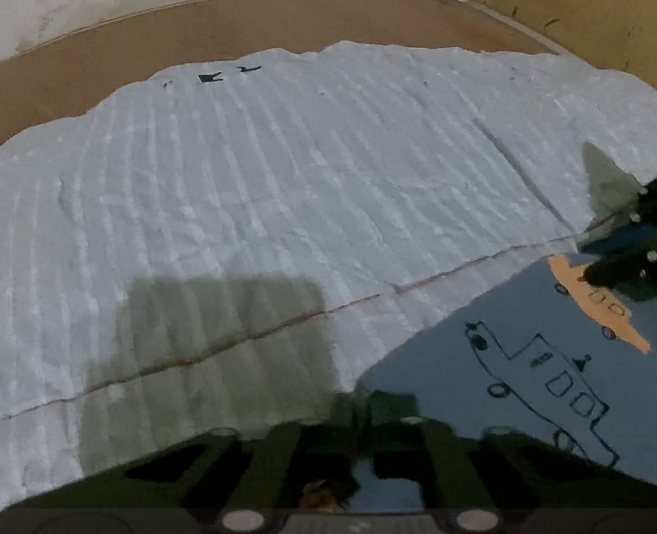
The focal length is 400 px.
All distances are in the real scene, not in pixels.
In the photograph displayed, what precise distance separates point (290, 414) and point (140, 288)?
0.098m

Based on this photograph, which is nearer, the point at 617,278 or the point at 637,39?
the point at 617,278

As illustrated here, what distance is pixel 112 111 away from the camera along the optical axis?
300 mm

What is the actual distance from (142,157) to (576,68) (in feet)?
2.036

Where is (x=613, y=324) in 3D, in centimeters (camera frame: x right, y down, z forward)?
(15.9, 2.9, 18.1)

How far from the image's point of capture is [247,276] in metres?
0.192

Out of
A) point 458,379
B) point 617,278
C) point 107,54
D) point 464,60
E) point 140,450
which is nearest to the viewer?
point 140,450

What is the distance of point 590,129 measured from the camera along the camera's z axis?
32.5cm

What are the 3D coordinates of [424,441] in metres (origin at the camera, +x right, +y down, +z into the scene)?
(0.023, 0.043, 0.090)

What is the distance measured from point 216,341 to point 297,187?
0.357 feet

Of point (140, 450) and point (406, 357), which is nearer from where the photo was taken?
point (140, 450)

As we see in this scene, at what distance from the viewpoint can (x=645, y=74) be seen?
2.202 ft

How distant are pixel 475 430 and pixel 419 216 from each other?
12.7 centimetres

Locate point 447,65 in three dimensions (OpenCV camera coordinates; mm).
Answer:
(119, -215, 370)

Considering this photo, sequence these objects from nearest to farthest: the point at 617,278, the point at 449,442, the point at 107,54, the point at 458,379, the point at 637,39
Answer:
the point at 449,442
the point at 458,379
the point at 617,278
the point at 107,54
the point at 637,39

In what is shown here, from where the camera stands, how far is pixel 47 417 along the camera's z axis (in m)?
0.137

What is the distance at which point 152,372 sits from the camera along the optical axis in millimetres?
157

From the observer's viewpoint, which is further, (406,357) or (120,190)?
(120,190)

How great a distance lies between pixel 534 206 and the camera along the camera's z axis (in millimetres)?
244

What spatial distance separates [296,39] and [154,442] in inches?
25.74

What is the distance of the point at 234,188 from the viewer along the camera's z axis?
0.234m

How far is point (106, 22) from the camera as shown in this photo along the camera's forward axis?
77.2 cm

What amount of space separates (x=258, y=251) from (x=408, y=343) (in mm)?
88
